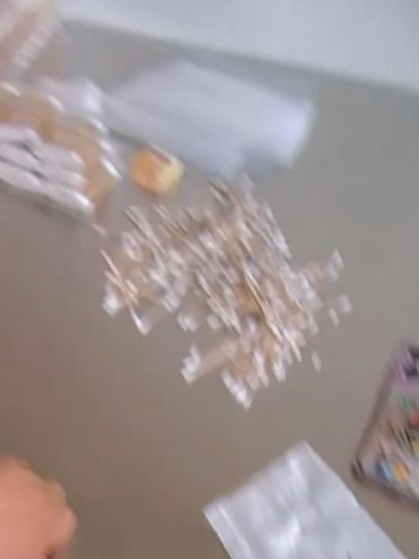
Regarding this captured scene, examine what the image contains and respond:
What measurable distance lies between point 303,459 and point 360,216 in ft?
1.238

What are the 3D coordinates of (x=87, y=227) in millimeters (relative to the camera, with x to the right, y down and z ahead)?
(-142, -60, 700)

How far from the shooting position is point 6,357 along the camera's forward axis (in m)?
0.764

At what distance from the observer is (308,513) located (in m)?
0.493

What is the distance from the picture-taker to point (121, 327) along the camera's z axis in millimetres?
783

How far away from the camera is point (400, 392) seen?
0.571 meters

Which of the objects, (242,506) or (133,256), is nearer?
(242,506)

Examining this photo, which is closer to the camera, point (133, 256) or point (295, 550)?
point (295, 550)

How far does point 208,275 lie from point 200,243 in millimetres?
37

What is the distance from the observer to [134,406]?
81.8 centimetres

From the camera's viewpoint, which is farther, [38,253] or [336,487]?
[38,253]

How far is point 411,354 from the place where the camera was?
1.926 feet

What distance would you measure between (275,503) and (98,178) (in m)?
0.411

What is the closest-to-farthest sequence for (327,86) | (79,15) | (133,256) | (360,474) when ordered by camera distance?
(360,474)
(133,256)
(327,86)
(79,15)

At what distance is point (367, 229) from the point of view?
79.3 cm

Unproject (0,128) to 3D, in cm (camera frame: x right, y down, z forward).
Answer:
(-23.3, -16.7, 66.8)

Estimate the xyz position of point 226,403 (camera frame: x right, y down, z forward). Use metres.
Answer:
(0.024, 0.173, 0.829)

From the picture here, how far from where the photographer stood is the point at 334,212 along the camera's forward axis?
789 mm

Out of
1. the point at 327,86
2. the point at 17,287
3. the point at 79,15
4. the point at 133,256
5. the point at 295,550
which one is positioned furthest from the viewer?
the point at 79,15

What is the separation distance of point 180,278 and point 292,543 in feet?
0.932

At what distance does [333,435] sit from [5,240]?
1.589ft

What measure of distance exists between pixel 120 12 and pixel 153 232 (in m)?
0.482

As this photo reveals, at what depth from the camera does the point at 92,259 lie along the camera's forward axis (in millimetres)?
726
